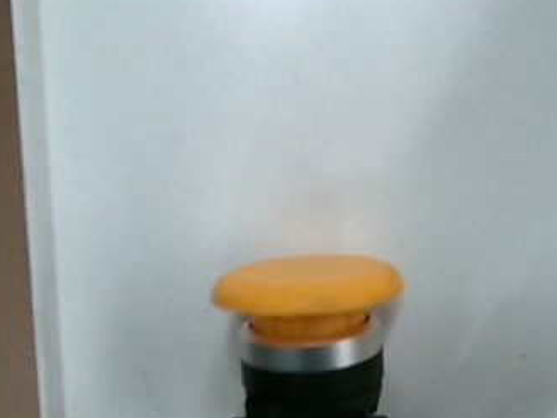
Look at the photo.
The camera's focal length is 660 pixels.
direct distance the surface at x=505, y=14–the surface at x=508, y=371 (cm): 9.2
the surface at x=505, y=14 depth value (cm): 15.6
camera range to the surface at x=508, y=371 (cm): 16.8
